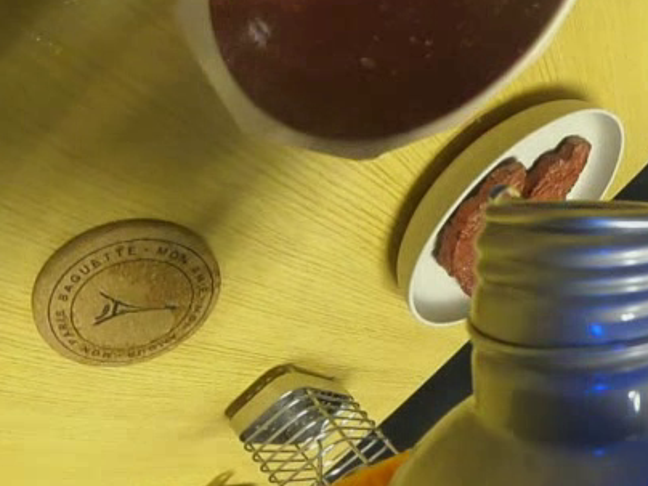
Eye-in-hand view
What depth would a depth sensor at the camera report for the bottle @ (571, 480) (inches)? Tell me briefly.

Its depth is about 2.5 inches.

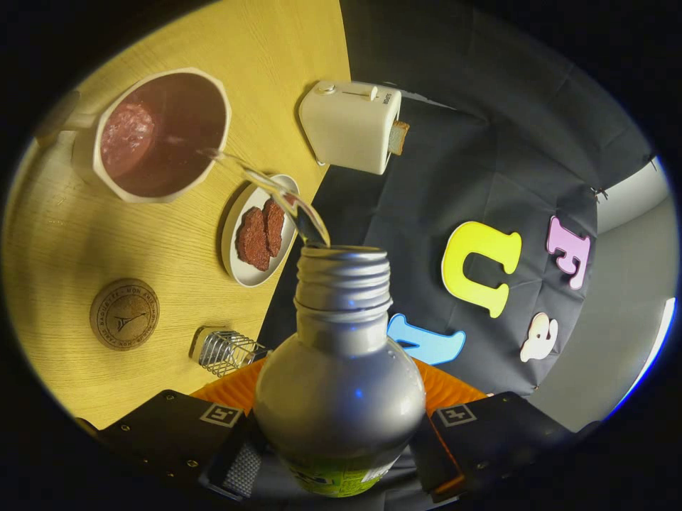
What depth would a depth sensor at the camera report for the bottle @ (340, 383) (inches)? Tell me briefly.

Its depth is about 2.6 inches.

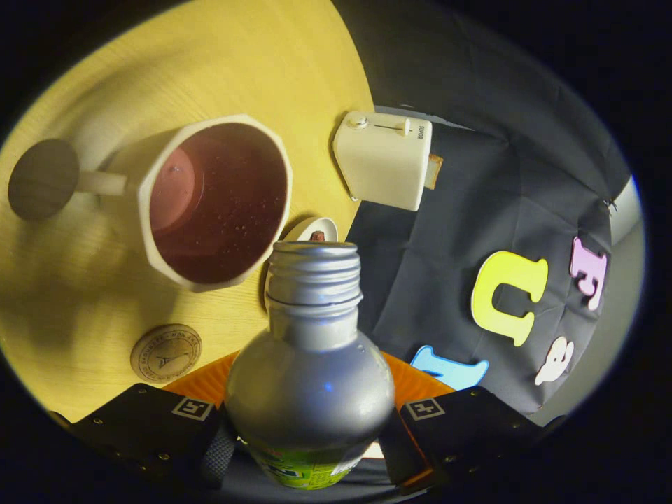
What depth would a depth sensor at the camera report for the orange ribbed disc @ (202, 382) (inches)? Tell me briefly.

Its depth is about 3.1 inches.

